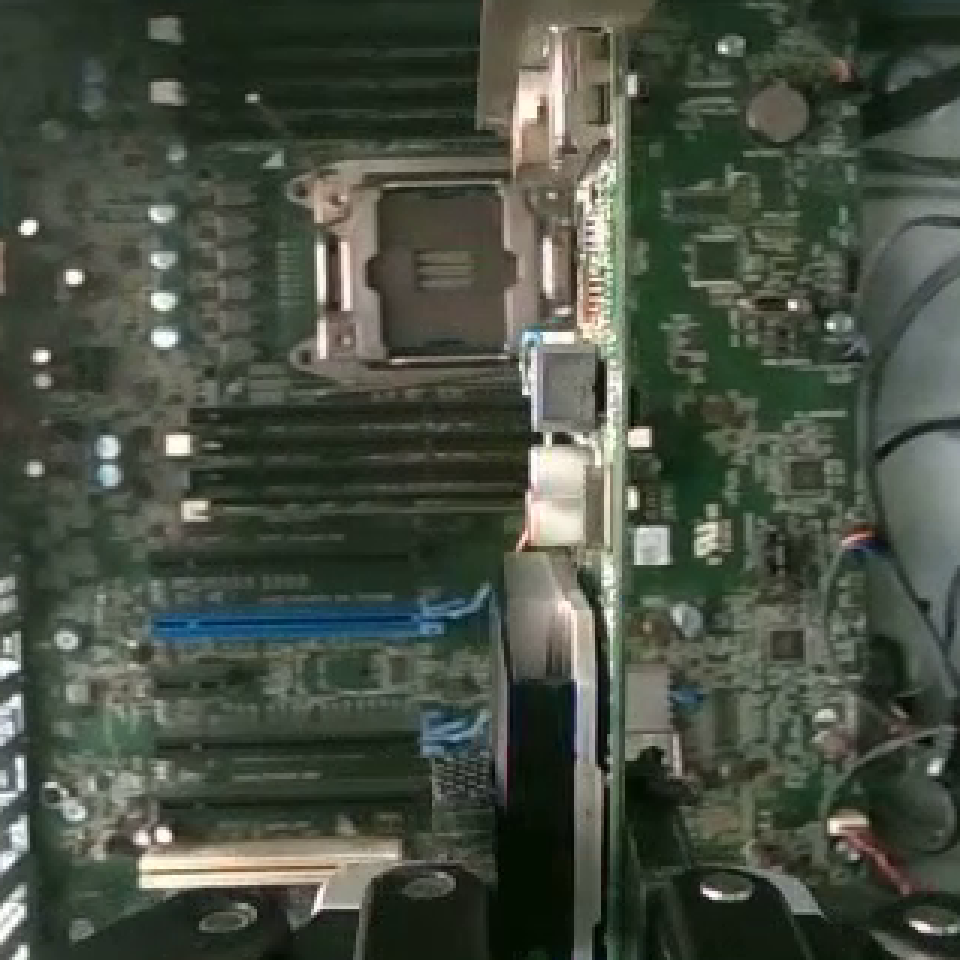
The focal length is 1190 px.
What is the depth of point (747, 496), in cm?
40.7
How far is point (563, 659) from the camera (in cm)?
13.5
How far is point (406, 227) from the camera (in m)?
0.399
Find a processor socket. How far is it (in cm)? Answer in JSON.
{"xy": [439, 267], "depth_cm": 39.9}
